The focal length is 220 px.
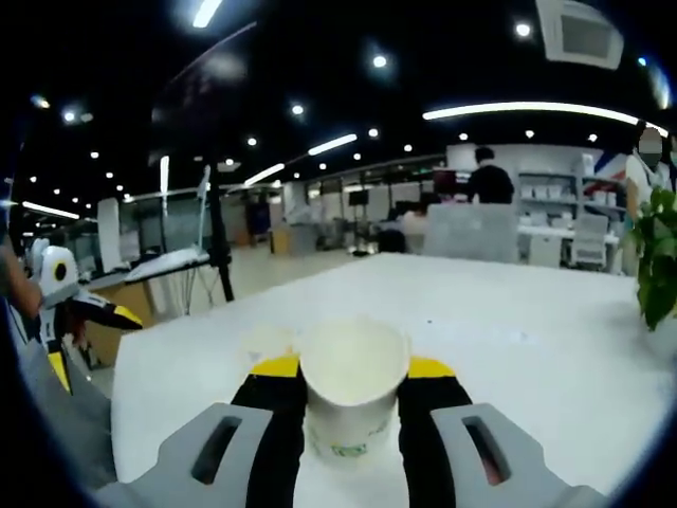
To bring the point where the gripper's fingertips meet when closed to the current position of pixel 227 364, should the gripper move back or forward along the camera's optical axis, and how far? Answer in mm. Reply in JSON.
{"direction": "forward", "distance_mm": 182}

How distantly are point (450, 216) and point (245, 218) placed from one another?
5162mm

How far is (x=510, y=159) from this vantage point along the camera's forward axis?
347.9 cm

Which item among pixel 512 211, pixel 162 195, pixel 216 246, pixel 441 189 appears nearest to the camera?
pixel 216 246

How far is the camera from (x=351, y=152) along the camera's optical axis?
5.053 m

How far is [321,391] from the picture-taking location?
74 mm

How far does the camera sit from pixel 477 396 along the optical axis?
0.210 metres

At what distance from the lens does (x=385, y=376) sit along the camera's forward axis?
0.081 meters

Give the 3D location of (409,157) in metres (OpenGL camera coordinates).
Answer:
(1.480, 2.412, -4.894)

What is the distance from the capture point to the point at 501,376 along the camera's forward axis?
0.757 ft

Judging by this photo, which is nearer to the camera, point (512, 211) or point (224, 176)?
point (512, 211)

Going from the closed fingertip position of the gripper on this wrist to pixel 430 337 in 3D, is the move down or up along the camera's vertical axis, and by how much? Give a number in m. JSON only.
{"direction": "down", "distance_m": 0.091}

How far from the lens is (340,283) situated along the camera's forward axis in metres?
0.736

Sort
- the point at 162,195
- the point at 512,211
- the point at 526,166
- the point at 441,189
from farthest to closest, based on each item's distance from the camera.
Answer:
the point at 162,195 > the point at 526,166 > the point at 441,189 > the point at 512,211

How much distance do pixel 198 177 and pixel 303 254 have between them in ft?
11.709

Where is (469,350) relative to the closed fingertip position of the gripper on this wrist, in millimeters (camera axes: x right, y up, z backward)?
(188, -100, -182)

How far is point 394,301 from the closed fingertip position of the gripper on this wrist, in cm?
44.4

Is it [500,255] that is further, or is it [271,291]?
[500,255]

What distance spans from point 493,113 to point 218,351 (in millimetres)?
4966

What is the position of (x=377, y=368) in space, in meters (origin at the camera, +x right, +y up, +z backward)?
(0.012, -0.046, -0.085)

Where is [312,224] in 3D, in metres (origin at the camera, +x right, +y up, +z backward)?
(-0.816, 0.737, -5.042)

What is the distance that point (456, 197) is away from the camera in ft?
8.650

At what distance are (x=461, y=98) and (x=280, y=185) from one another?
4.395 m

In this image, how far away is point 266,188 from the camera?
5.089 m

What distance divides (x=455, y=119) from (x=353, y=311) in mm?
4553

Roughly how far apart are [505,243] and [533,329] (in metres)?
0.610

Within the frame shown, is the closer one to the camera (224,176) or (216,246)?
(216,246)
